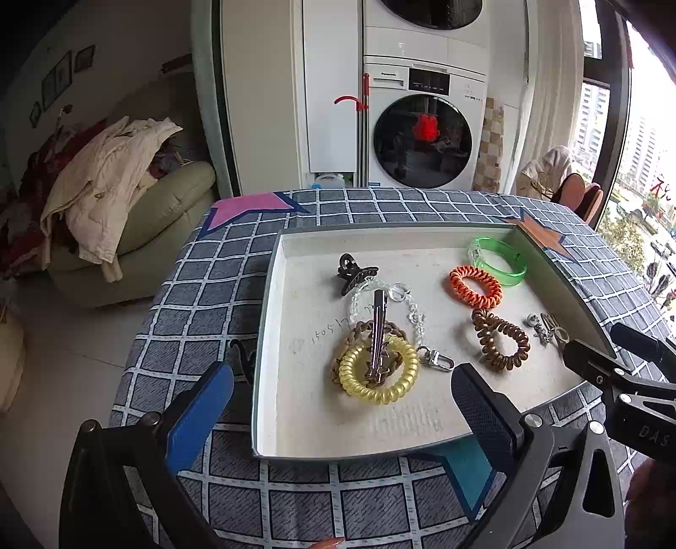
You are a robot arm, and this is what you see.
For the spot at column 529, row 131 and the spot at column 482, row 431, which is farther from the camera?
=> the spot at column 529, row 131
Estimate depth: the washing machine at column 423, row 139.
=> approx. 105.4 centimeters
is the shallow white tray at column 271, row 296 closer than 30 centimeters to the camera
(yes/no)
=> yes
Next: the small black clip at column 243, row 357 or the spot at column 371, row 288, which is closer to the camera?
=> the small black clip at column 243, row 357
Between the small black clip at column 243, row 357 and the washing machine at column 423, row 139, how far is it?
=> approx. 124.2 centimeters
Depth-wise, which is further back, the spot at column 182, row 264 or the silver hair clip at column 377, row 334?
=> the spot at column 182, row 264
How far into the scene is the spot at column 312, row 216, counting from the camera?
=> approx. 35.2 centimeters
